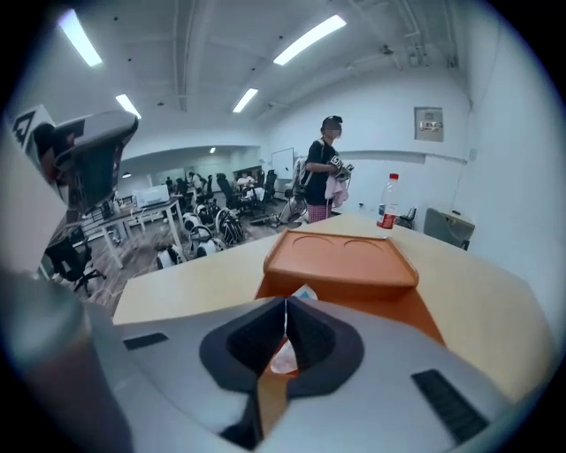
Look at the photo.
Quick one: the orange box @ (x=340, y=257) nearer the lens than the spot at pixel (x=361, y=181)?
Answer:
Yes
